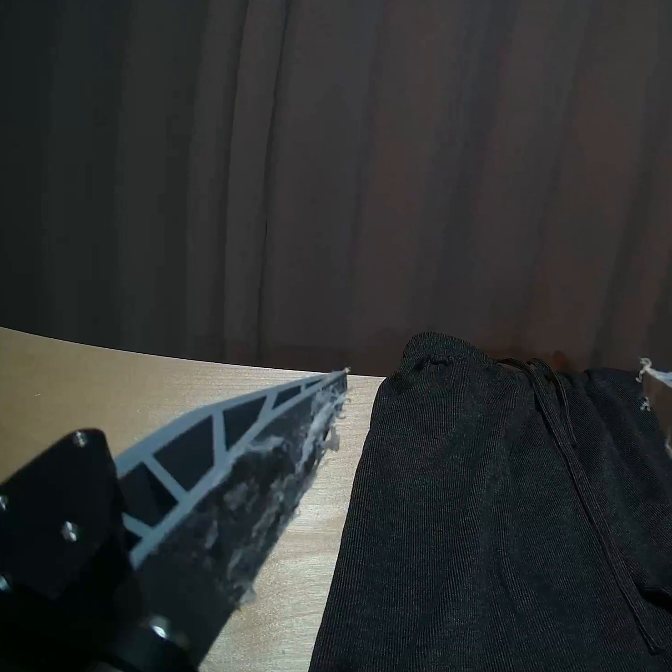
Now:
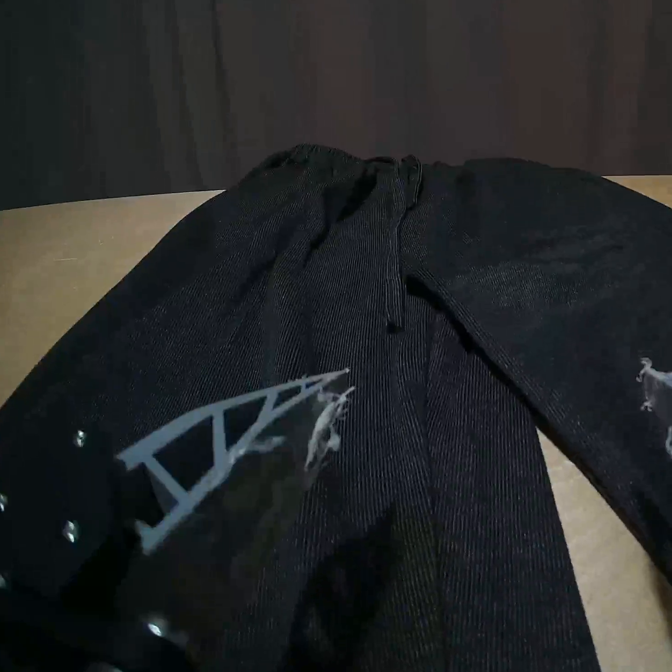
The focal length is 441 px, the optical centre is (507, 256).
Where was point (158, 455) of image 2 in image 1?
on the gripper
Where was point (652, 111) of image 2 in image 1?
out of view
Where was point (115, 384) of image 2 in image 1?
out of view
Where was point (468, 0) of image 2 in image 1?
[531, 143]
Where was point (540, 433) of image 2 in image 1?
out of view
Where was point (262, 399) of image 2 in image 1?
on the gripper
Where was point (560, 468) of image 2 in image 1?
out of view
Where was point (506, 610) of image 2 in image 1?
out of view
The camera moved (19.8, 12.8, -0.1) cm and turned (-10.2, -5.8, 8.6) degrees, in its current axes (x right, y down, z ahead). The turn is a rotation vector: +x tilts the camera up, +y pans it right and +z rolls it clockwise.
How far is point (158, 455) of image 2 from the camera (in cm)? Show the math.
Match in image 1: it moves with the camera, so can't triangulate
Estimated depth ≈ 6.4 cm
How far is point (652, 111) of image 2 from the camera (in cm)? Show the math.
Match in image 1: out of view, so can't triangulate
Estimated depth ≈ 113.5 cm
